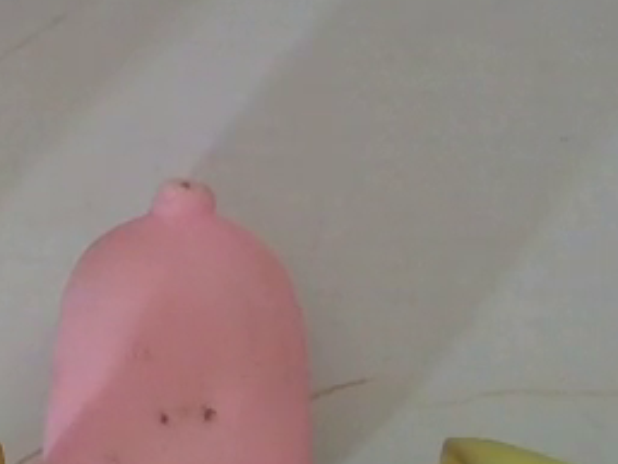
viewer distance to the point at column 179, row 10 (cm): 13
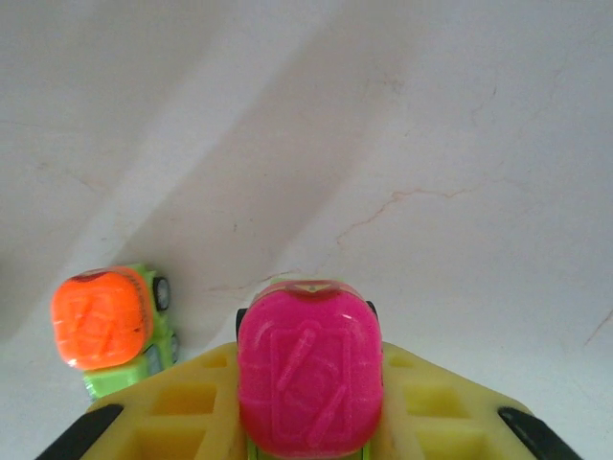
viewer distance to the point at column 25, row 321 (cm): 14
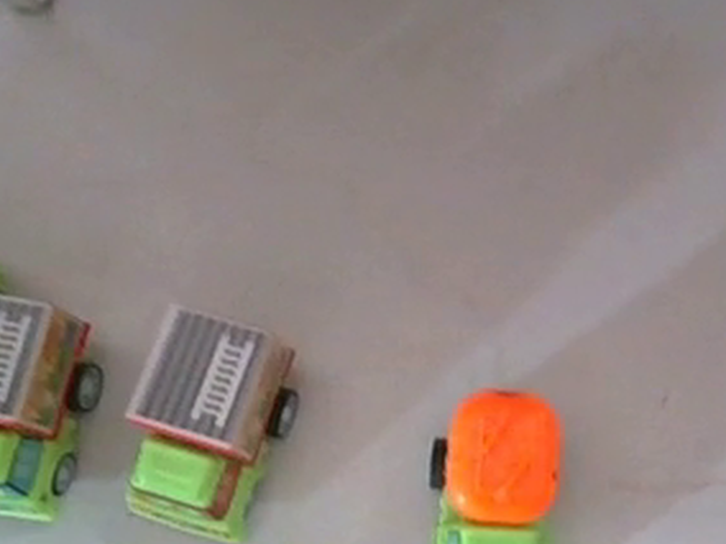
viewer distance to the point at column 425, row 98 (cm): 29
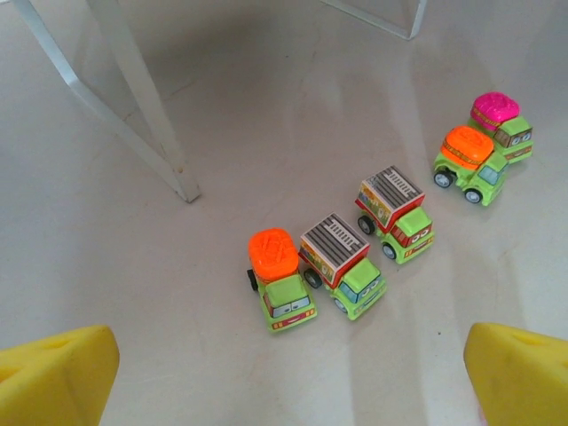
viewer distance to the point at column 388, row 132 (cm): 28
